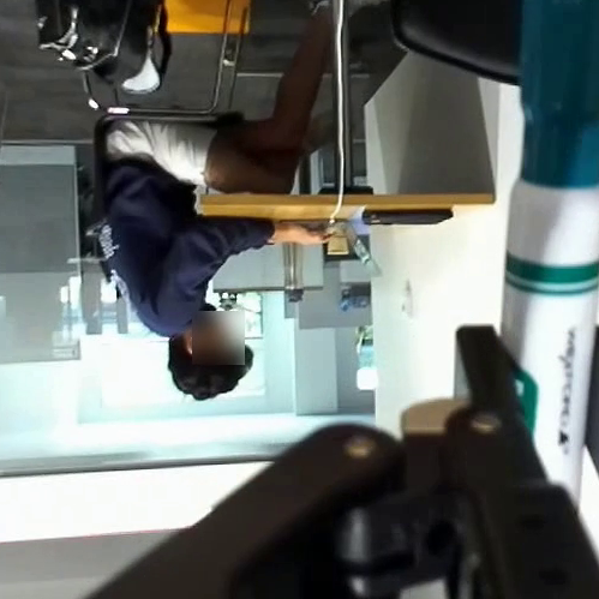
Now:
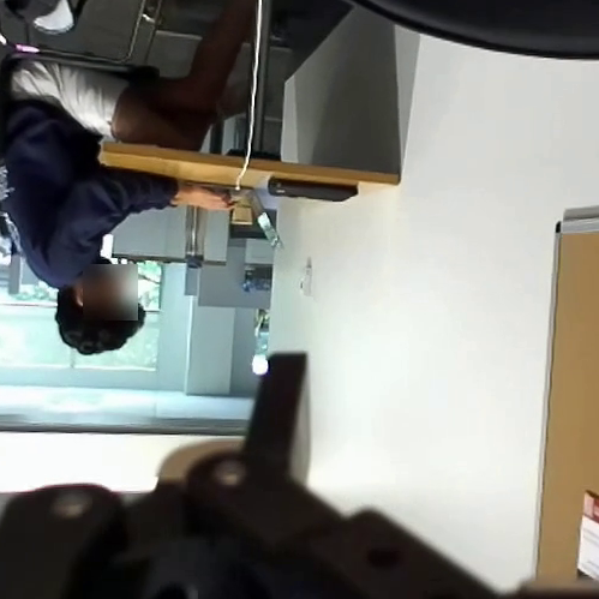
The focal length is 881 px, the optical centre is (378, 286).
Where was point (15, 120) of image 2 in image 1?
[113, 180]
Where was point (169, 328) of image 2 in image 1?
[273, 352]
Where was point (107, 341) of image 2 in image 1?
[220, 385]
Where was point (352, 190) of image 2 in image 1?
[446, 213]
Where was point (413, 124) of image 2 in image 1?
[503, 140]
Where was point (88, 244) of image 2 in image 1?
[193, 292]
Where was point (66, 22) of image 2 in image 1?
[153, 81]
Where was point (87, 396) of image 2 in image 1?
[202, 426]
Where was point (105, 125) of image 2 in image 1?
[198, 175]
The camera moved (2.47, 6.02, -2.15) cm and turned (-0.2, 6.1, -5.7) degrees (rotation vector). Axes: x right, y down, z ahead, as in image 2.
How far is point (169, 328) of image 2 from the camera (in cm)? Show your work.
Match in image 1: (273, 352)
Lens distortion: small
Without the rotation = (273, 352) rotated by (0.2, -6.1, 5.7) degrees = (170, 334)
Parallax in y = 334 - 328 = 6 px, too small to triangulate
Depth by eye ≈ 575.0 cm
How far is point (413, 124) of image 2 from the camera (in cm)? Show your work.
Match in image 1: (503, 140)
Lens distortion: small
Without the rotation = (503, 140) rotated by (0.2, -6.1, 5.7) degrees = (422, 147)
Parallax in y = 147 - 124 = 23 px
Pixels from centre = 147 - 286 = -139 px
Depth = (focal length * move down - pixels from centre * move ahead) / parallax = (881 * 6.02 - (-139) * (-2.15)) / 23 = (5303.62 - 298.85) / 23 = 5004.77 / 23 = 217.6 cm
